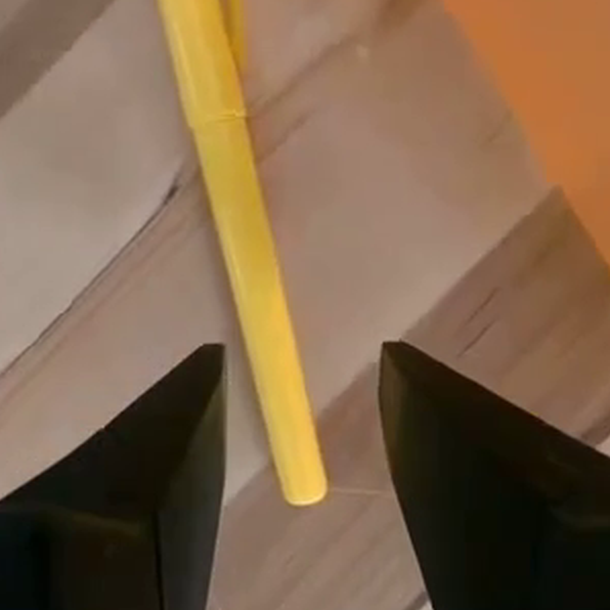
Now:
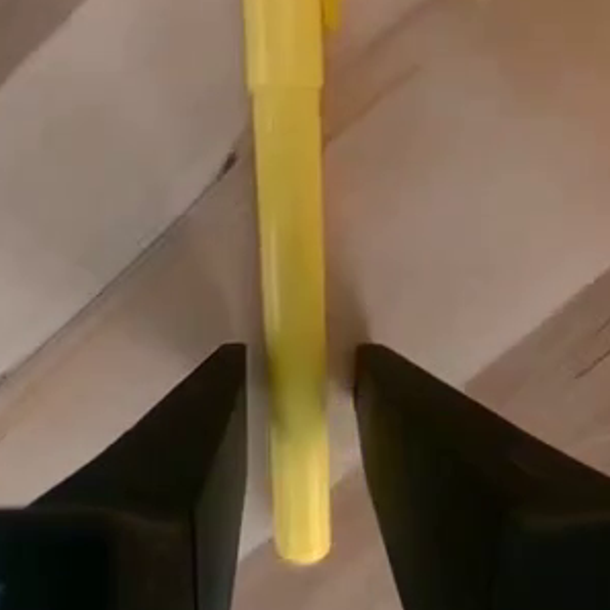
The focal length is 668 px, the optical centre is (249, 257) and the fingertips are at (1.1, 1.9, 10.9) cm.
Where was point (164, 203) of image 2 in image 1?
[122, 226]
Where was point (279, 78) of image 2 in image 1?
[212, 114]
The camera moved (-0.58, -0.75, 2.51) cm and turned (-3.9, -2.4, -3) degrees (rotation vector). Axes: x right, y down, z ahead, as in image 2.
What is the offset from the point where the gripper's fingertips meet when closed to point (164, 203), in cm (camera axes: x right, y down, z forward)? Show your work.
Match in image 1: (122, 226)
Lens distortion: small
Corrected for the turn = (122, 226) rotated by (3.9, 2.4, 3) degrees = (153, 175)
Shift in y = 175 - 203 = -28 px
Pixels from centre = 175 - 257 = -82 px
Depth = (focal length * move down - pixels from centre * move ahead) / shift = (668 * (-0.75) - (-82) * 2.51) / (-28) = (-501 - (-205.82)) / (-28) = -295.18 / (-28) = 10.5 cm
Right of the camera = (x - centre x) * depth / focal length = (164 - 249) * 10.5 / 668 = -1.3 cm
Down from the camera = (y - centre y) * depth / focal length = (203 - 257) * 10.5 / 668 = -0.8 cm
From the fingertips = (right, down, depth) - fingertips = (-1.3, -0.8, 10.5) - (1.1, 1.9, 10.9) = (-2.4, -2.7, -0.4) cm
Would closing now pinch that exact spot? no
